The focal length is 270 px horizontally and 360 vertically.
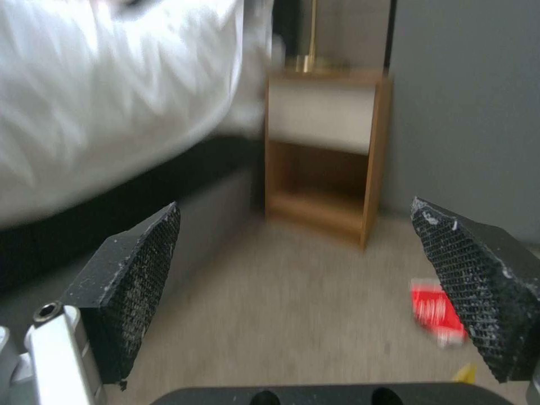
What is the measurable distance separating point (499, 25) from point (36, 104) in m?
1.157

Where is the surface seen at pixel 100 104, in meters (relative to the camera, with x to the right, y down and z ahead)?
(-0.298, -0.129, 0.477)

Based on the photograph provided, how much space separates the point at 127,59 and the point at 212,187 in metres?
0.365

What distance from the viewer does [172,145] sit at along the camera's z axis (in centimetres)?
59.7

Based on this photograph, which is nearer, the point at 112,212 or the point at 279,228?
the point at 112,212

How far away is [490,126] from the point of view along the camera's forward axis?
0.893 m

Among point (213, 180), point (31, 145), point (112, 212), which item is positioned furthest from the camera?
point (213, 180)

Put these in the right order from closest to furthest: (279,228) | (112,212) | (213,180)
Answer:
(112,212) < (213,180) < (279,228)

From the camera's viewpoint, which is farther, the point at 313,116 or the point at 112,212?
the point at 313,116

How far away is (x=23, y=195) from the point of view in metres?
0.408

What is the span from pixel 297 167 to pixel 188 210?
596mm

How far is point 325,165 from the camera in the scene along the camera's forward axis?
1178 millimetres

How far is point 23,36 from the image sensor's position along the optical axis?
0.397m

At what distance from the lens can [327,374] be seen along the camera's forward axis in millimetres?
596

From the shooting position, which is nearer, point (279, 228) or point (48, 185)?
point (48, 185)

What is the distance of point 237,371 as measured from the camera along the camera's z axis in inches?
23.86

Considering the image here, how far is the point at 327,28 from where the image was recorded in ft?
3.319

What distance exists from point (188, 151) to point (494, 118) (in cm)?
96.7

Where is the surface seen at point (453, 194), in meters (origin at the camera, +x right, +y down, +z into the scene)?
(0.678, -0.020, 1.002)

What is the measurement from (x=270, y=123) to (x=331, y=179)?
380mm

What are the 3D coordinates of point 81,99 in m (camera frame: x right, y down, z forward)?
(-0.316, -0.128, 0.453)

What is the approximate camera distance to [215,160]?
0.811 metres

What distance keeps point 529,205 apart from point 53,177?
1.314m
